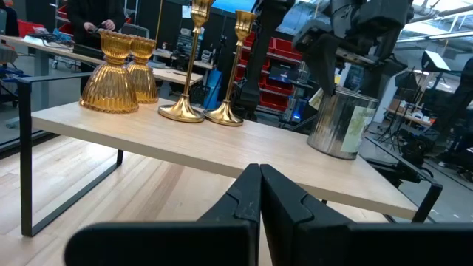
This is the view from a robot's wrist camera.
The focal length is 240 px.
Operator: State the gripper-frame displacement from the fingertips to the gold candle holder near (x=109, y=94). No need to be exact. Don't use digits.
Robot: One hundred sixty-eight millimetres left / three millimetres up / one hundred ninety millimetres forward.
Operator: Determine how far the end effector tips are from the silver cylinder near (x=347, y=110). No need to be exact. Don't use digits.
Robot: Two hundred sixty millimetres.
